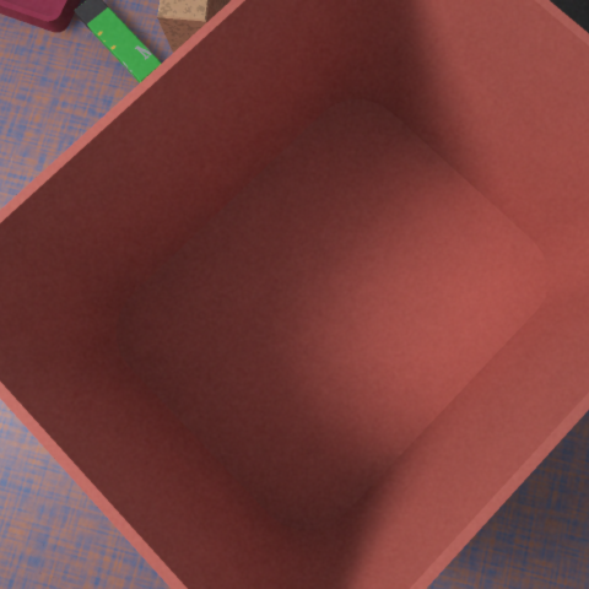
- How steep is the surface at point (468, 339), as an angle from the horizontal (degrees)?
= 0
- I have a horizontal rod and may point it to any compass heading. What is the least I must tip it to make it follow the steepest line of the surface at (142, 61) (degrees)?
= 0
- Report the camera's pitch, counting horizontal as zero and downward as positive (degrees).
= 81
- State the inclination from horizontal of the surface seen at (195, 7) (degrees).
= 0
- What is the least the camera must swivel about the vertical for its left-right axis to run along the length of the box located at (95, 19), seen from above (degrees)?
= 48
